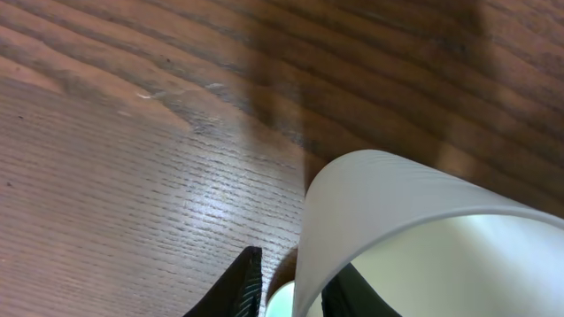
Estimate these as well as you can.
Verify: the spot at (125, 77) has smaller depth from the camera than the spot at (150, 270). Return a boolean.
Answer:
True
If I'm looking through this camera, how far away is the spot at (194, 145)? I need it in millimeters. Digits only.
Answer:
136
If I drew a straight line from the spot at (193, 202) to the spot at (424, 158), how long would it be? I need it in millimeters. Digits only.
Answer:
115
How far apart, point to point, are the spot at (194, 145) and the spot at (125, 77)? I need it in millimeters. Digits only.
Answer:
42
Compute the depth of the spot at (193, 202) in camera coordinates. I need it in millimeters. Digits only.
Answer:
144
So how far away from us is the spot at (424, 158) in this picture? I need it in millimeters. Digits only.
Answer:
137
